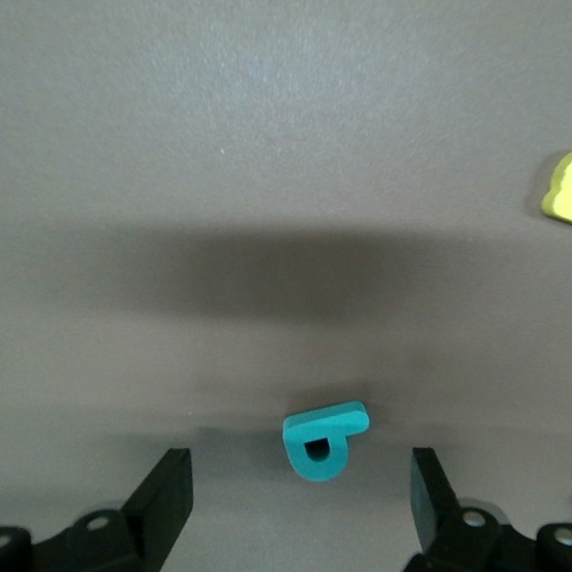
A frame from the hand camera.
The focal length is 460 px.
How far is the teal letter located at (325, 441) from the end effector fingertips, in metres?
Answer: 0.013 m.
